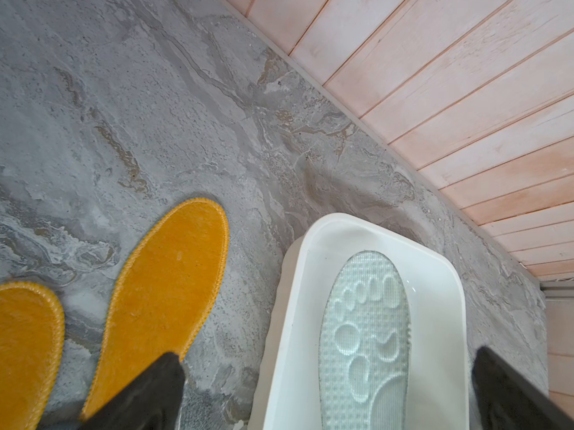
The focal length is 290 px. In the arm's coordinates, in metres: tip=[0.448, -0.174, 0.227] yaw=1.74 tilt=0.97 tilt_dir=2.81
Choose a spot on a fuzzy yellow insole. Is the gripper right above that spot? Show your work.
Fuzzy yellow insole: pixel (163, 297)
Going straight down, the gripper lands at: (193, 328)
Gap right in the picture: about -0.027 m
Gap up in the picture: about 0.024 m
Picture right, in the arm's axes = (cos(yaw), sin(yaw)) = (cos(1.74), sin(1.74)) = (-0.168, 0.986)
Picture up, in the arm's axes = (-sin(yaw), cos(yaw)) = (-0.986, -0.168)
Move = gap right * picture right + gap up * picture up = -0.027 * (-0.168, 0.986) + 0.024 * (-0.986, -0.168) = (-0.019, -0.031) m
Goal = tip + move = (0.448, -0.174) + (-0.019, -0.031) = (0.429, -0.205) m
Distance to move = sqrt((-0.019)^2 + (-0.031)^2) = 0.036 m
Lined up (within 0.02 m)? 0.036 >= 0.02, so no
